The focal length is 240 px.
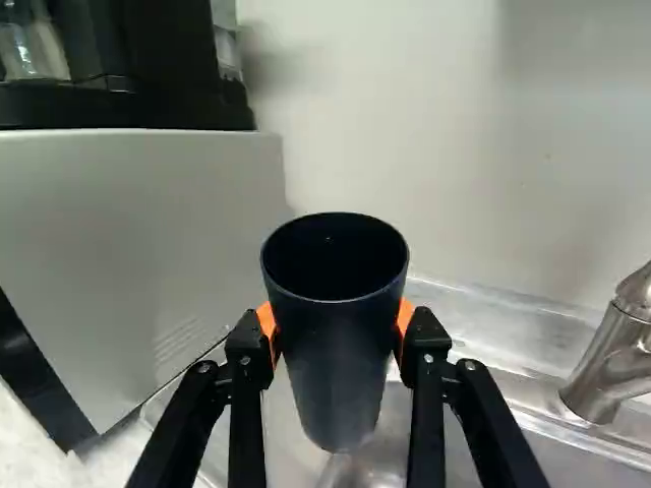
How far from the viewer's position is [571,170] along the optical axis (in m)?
0.306

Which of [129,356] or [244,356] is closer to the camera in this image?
[244,356]

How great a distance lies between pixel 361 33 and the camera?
35.8 centimetres

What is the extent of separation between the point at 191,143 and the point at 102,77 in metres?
0.093

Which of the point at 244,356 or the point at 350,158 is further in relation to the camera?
the point at 350,158

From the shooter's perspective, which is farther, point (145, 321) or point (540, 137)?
point (540, 137)

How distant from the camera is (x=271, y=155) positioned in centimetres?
38.9

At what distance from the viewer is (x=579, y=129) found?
0.288m

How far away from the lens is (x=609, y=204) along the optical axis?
0.983 ft

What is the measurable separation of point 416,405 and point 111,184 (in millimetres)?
293

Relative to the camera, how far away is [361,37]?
0.361m

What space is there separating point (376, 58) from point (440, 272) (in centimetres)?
36.0

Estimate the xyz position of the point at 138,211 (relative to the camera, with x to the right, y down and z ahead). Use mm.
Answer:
(-197, -41, 243)

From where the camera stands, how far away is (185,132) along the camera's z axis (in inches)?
10.54

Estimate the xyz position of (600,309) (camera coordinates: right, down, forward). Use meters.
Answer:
(0.392, 0.084, 0.344)

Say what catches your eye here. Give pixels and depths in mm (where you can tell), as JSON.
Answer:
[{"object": "dark cup", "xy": [341, 355]}, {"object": "shiny tray", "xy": [280, 418], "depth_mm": 299}]

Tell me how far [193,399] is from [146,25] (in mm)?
353

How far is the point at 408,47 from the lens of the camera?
0.339 m
